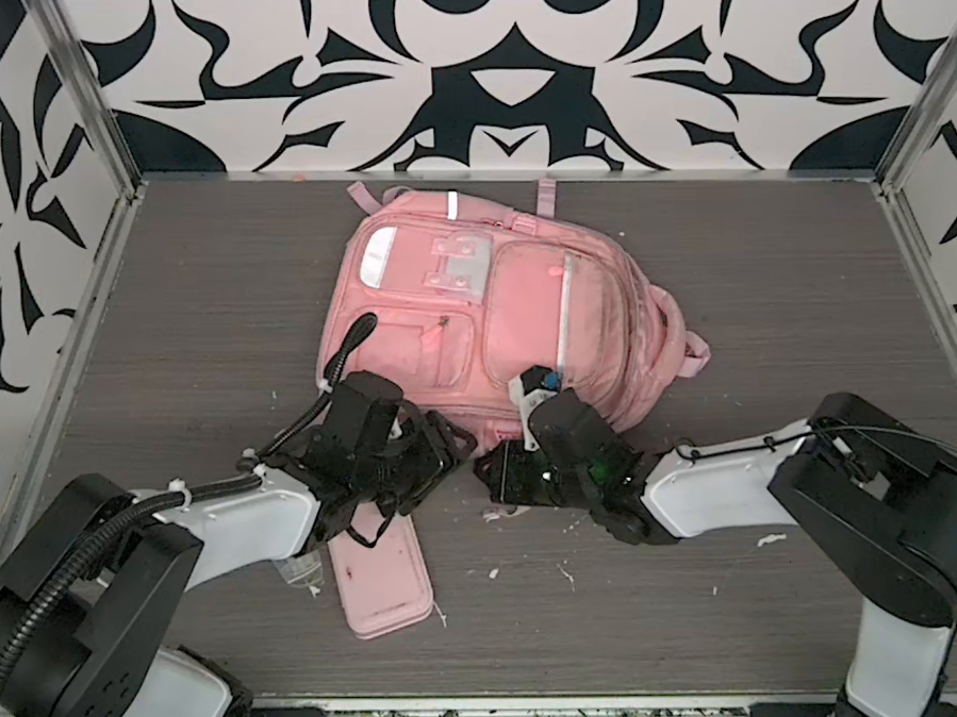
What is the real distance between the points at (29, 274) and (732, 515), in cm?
87.8
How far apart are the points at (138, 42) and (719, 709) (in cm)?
105.8
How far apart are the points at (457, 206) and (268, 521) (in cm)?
61.1
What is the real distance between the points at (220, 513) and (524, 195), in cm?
76.2
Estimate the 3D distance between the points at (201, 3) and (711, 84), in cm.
71.9
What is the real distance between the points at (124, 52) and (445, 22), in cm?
44.7
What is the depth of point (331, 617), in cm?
83.4
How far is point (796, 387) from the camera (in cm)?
101.9
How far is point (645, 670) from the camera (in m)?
0.810
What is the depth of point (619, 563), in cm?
87.2
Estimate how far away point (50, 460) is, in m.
0.975
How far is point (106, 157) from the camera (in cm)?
121.1
